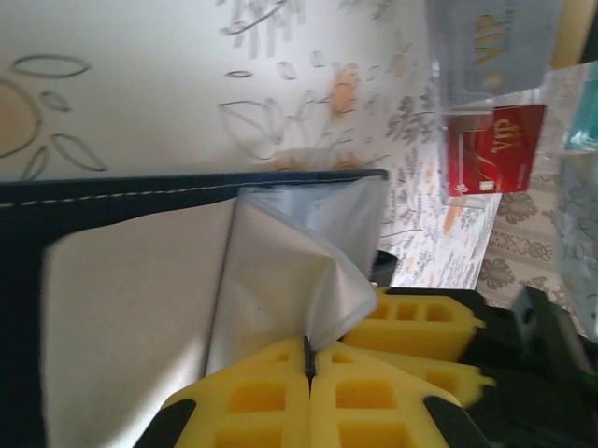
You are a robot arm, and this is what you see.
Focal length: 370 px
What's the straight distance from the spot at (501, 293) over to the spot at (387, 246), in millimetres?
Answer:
608 mm
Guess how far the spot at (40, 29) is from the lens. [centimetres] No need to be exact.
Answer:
6 cm
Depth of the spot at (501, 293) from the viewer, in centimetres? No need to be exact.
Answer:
71 cm
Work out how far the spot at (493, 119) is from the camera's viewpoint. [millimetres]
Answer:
222 mm
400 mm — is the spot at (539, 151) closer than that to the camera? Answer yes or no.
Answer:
yes
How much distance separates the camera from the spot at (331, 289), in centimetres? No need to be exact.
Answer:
9 cm
